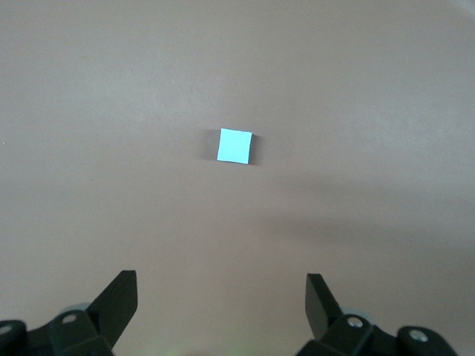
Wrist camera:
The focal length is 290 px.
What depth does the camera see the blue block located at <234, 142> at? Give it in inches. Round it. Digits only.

21

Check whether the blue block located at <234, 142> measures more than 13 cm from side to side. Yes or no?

No.

